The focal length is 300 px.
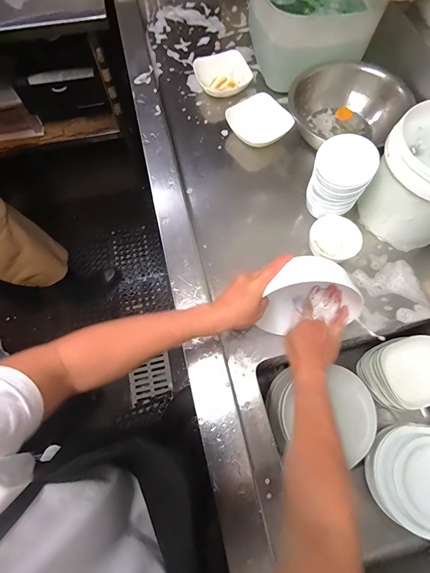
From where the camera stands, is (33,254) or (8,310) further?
(8,310)

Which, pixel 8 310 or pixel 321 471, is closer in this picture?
pixel 321 471

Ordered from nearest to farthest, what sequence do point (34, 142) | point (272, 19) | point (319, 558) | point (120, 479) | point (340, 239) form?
point (319, 558) < point (120, 479) < point (340, 239) < point (272, 19) < point (34, 142)

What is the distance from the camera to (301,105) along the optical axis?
0.80m

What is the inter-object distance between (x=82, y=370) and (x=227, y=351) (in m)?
0.30

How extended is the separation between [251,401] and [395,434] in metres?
0.45

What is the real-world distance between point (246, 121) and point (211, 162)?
0.432ft

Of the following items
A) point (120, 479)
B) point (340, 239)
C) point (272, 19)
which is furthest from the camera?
point (272, 19)

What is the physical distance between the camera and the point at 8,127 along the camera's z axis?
4.350 ft

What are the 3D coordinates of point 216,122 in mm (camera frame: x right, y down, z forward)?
(3, -452, 823)

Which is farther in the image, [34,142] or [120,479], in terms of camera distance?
[34,142]

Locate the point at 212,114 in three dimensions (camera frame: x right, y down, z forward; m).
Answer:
(-0.006, -0.480, 0.832)

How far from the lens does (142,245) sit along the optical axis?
1637 millimetres

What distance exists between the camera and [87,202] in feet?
6.06

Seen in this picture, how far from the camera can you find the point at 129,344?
40.8 cm

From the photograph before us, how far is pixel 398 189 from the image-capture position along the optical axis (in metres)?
0.57

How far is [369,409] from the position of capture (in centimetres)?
71.0

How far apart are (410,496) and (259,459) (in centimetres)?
45.8

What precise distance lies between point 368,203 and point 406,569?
2.663 ft

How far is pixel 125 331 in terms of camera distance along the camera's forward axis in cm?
41.4

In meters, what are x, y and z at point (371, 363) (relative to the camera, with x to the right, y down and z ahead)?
(0.394, 0.193, 0.751)

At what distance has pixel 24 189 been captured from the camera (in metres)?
1.60

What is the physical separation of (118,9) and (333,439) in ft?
4.52
